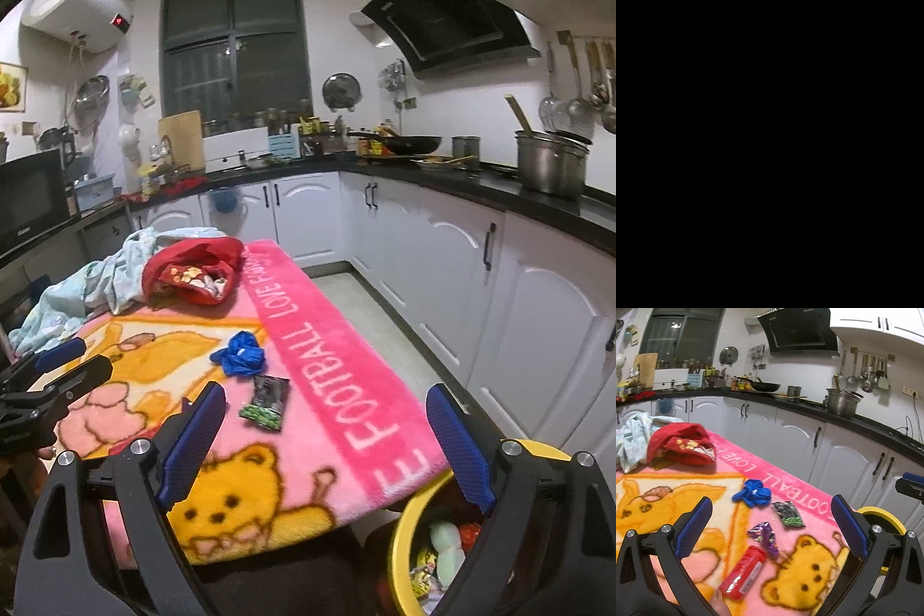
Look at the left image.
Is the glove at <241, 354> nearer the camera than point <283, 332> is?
Yes.
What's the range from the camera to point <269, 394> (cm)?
Relative to the camera, point <269, 394> sits at a depth of 32.1 cm.
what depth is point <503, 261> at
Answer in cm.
The camera is separated from point <503, 261> by 58.8 cm.
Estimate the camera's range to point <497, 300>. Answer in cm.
In this image, the depth of point <497, 300> is roughly 63.7 cm.
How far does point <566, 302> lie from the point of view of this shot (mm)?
The distance from the camera to point <566, 302> is 418 mm.
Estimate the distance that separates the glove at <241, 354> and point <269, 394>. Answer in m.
The direct distance between the glove at <241, 354> and point <269, 394> works out to 0.080 m.
